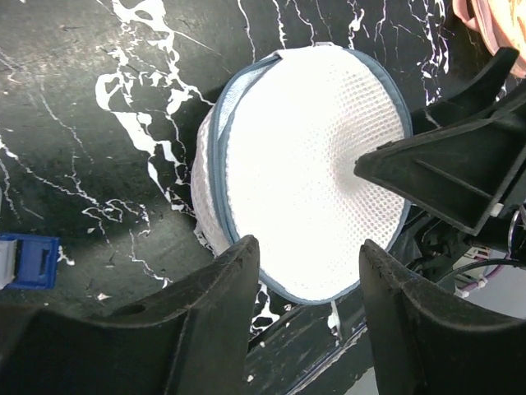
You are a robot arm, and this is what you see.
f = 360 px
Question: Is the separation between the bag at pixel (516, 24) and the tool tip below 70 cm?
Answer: Yes.

